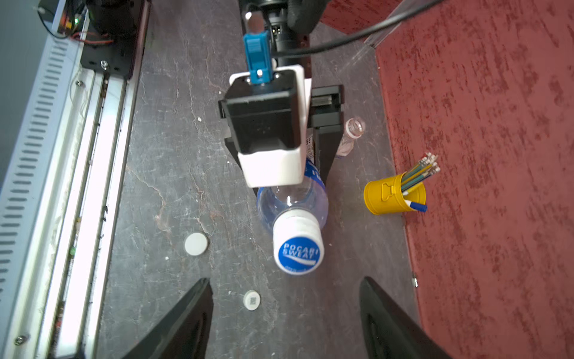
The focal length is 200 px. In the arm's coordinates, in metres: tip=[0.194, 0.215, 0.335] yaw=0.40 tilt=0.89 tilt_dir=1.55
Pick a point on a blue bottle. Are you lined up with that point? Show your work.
Blue bottle: at (291, 207)
Spot straight below the gripper: (205, 258)
Error right in the picture ≈ 0.019 m
Error up in the picture ≈ 0.043 m
Picture right, in the arm's axes = (cos(yaw), sin(yaw)) = (cos(0.40), sin(0.40)) = (0.921, 0.389)
Picture up, in the arm's axes = (-sin(yaw), cos(yaw)) = (-0.389, 0.921)
Move = error right × picture right + error up × picture up = 0.019 × (0.921, 0.389) + 0.043 × (-0.389, 0.921) = (0.001, 0.047) m
New position = tip + move = (0.194, 0.215) + (0.001, 0.047) = (0.195, 0.262) m
Distance to move = √(0.001² + 0.047²) = 0.047 m
Lined up (within 0.02 m)? 0.047 ≥ 0.02, so no
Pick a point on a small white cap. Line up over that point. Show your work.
Small white cap: at (196, 242)
Spot straight below the gripper: (205, 258)
Error right in the picture ≈ -0.020 m
Error up in the picture ≈ 0.025 m
Picture right, in the arm's axes = (cos(yaw), sin(yaw)) = (cos(0.40), sin(0.40)) = (0.921, 0.389)
Picture up, in the arm's axes = (-sin(yaw), cos(yaw)) = (-0.389, 0.921)
Move = error right × picture right + error up × picture up = -0.020 × (0.921, 0.389) + 0.025 × (-0.389, 0.921) = (-0.028, 0.015) m
New position = tip + move = (0.194, 0.215) + (-0.028, 0.015) = (0.166, 0.230) m
Distance to move = √((-0.028)² + 0.015²) = 0.032 m
Lined up to begin with (within 0.02 m)? 0.032 ≥ 0.02, so no
